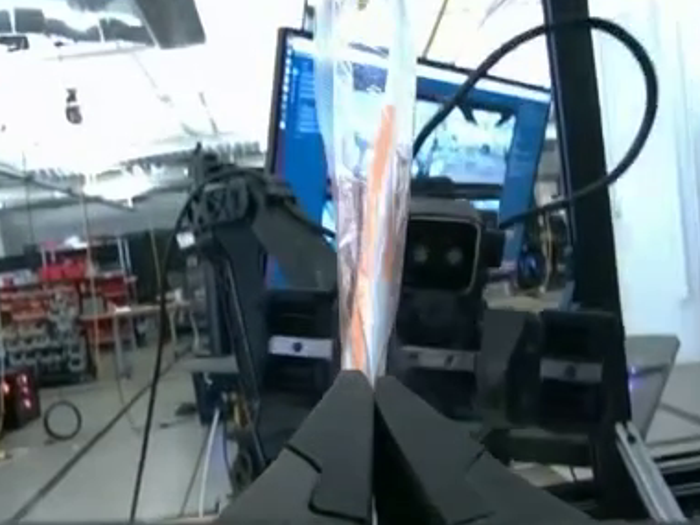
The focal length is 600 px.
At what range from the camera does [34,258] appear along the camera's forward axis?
4969mm

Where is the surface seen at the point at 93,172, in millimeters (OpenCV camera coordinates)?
(-2168, -757, 4926)

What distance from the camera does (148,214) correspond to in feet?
16.69

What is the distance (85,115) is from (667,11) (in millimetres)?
4170

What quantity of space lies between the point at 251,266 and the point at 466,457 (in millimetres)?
552

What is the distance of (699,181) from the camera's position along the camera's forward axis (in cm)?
402.6

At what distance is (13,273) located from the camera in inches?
194.73

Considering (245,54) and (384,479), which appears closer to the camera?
(384,479)

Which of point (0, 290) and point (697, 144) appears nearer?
point (697, 144)

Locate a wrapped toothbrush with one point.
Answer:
(361, 161)

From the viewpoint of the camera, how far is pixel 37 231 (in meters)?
4.96

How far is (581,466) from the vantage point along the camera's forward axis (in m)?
0.74

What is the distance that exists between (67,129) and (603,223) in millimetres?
4984

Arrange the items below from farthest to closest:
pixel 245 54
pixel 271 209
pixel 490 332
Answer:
pixel 245 54
pixel 271 209
pixel 490 332

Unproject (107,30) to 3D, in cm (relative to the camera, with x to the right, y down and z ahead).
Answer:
(-161.9, -154.3, 394.5)

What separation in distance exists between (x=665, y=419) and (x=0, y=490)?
12.152 feet

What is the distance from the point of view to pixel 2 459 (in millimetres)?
3722

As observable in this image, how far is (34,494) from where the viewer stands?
3.12 metres
